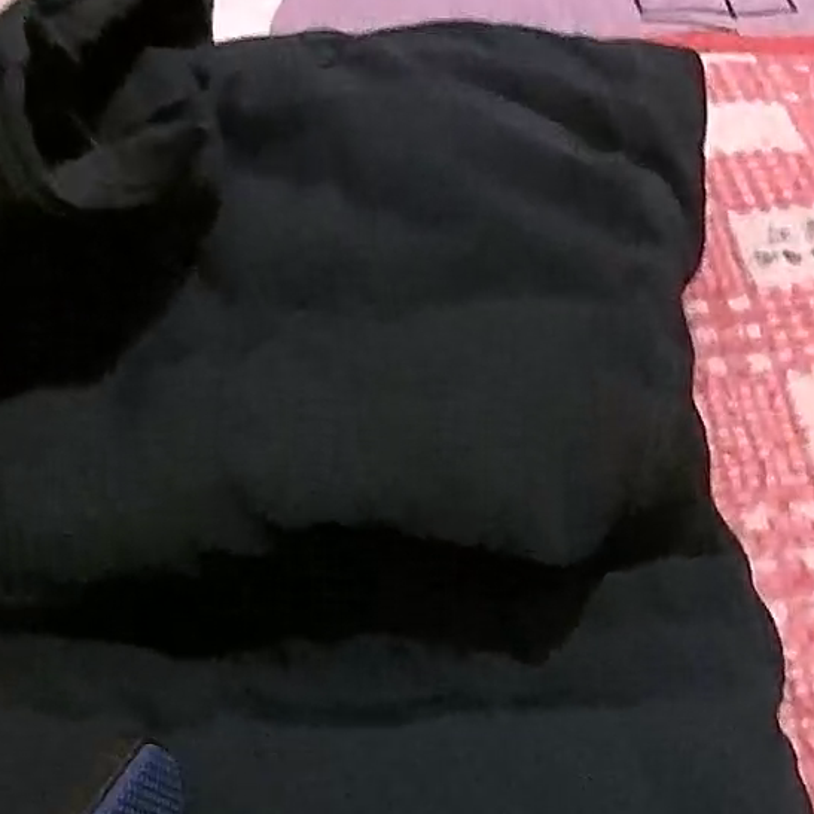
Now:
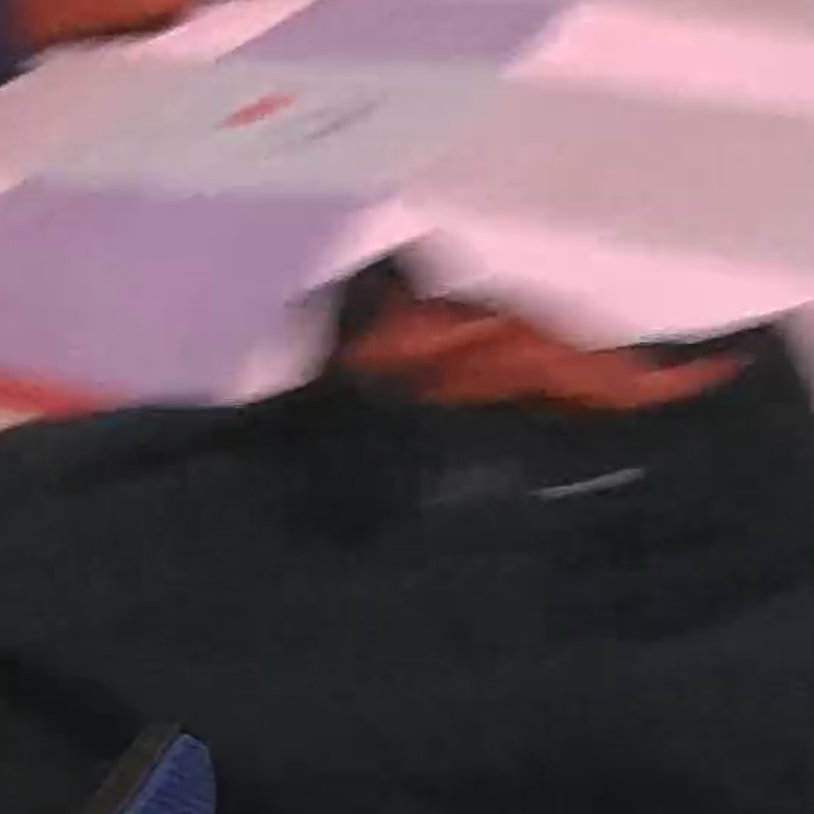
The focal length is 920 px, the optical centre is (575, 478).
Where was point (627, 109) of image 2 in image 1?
out of view
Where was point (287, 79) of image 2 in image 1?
out of view
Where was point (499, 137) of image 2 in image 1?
out of view
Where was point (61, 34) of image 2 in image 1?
out of view
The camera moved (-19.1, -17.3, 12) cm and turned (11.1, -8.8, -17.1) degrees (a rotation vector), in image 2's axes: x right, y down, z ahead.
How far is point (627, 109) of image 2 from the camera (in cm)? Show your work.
Same point in image 1: out of view, so can't triangulate
Depth by eye: about 68.3 cm
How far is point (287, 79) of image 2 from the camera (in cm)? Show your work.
Same point in image 1: out of view, so can't triangulate
Depth by eye: about 73.4 cm
